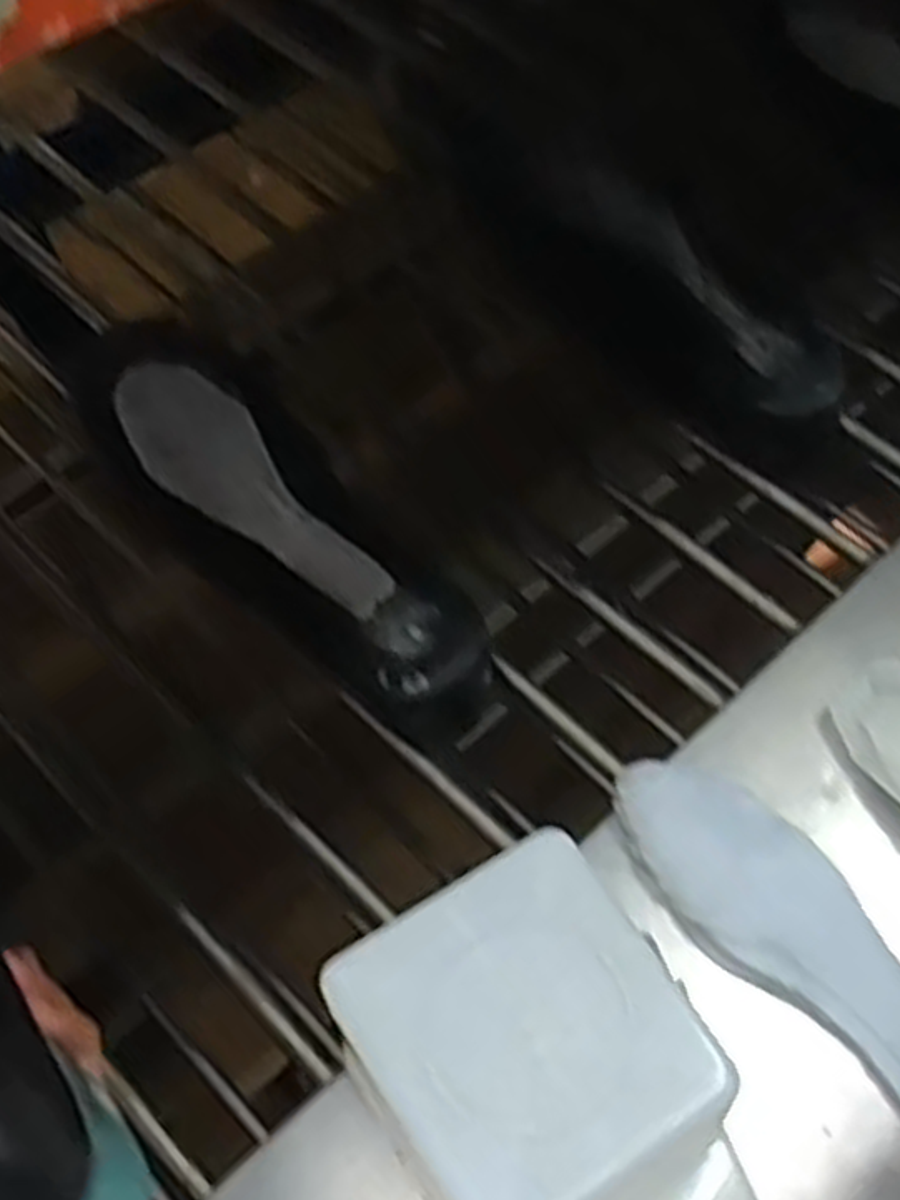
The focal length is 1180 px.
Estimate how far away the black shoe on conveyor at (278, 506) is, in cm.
59.0
